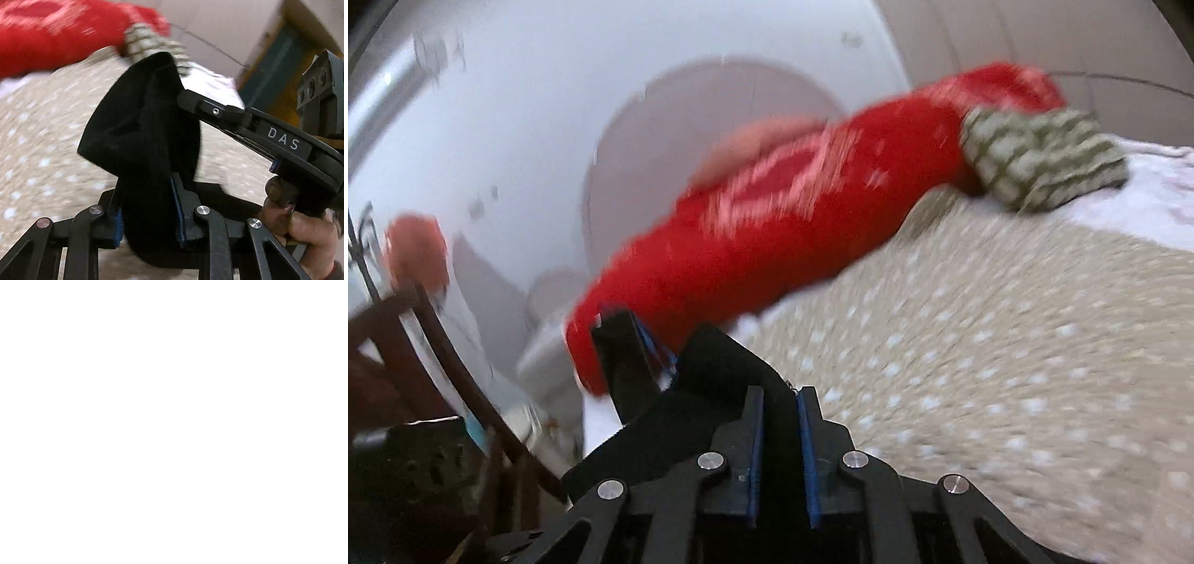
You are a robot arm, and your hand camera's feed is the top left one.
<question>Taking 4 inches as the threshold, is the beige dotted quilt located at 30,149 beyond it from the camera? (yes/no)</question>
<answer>yes</answer>
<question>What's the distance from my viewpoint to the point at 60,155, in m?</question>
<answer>0.224 meters</answer>
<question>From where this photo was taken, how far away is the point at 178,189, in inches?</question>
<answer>3.9 inches</answer>
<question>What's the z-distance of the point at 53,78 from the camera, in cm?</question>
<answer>34.2 centimeters</answer>
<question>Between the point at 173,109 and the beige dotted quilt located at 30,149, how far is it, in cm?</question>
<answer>22.1 centimeters</answer>
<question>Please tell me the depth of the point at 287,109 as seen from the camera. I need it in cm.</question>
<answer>258.3 centimeters</answer>
